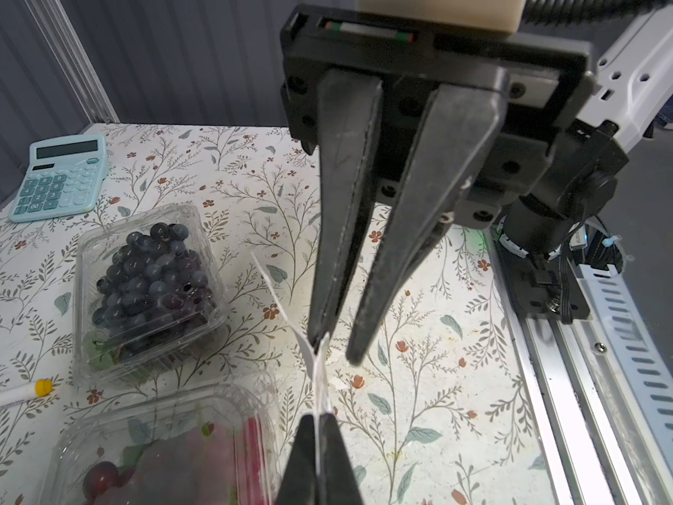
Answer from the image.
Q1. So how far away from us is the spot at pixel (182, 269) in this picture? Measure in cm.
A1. 31.8

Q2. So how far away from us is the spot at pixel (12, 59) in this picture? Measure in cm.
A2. 50.5

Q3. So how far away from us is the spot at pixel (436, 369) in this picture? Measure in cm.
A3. 32.4

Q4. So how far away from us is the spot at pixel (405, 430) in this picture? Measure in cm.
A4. 29.1

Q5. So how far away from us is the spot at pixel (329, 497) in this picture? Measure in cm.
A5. 6.7

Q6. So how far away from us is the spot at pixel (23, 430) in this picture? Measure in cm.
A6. 28.3

